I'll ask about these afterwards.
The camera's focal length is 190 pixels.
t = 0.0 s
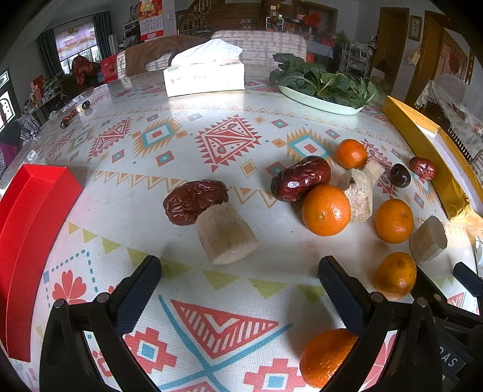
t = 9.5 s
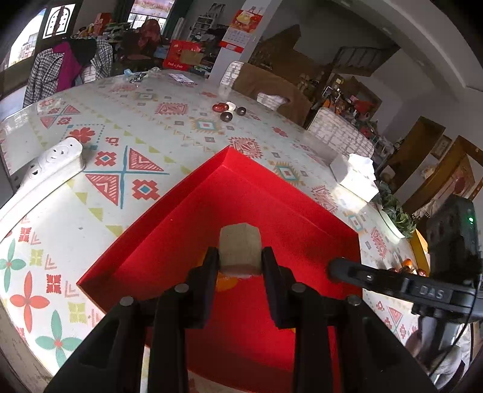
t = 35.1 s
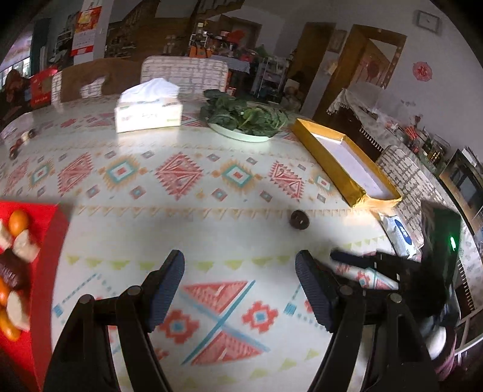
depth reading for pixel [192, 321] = 0.135m
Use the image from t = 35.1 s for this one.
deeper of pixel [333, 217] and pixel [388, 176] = pixel [388, 176]
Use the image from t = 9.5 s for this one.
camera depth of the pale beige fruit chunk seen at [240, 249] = 0.106m
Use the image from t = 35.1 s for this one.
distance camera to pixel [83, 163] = 0.217m
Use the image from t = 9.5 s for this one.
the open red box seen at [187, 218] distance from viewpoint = 0.177m
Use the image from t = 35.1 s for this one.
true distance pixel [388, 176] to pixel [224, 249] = 0.731m
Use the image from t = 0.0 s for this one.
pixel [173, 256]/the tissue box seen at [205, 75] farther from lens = the tissue box seen at [205, 75]
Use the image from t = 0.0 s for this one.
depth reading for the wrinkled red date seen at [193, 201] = 0.111m
